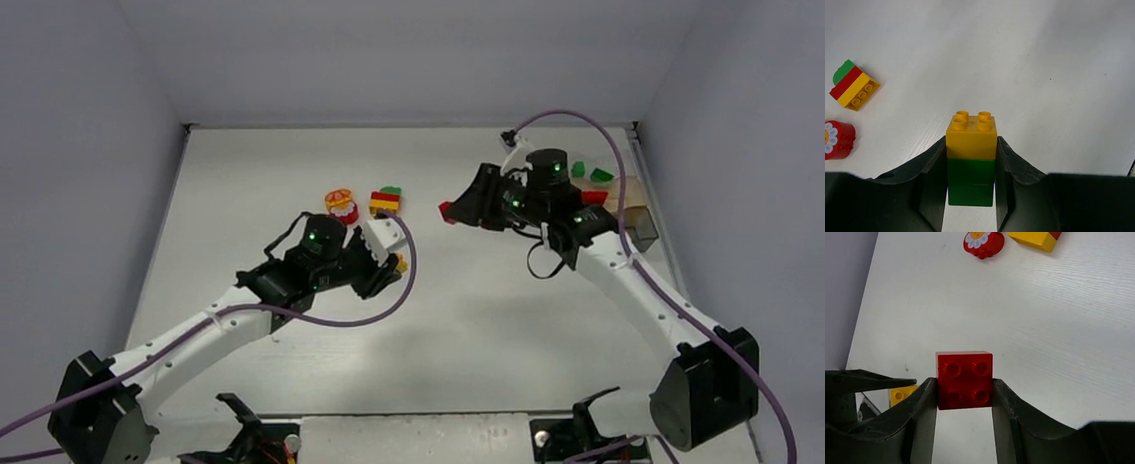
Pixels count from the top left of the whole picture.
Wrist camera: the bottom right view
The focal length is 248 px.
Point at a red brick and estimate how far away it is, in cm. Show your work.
Position in the image: (964, 378)
Opposite edges: (964, 352), (965, 408)
Size in pixels = √((965 - 964)² + (408 - 352)²) = 56 px
Real size ≈ 3.2 cm
Distance = focal length · real size / size in pixels = 248 · 3.2 / 56 = 14.2 cm
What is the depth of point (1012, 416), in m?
0.086
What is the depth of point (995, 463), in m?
0.384
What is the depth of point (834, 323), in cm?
72.6
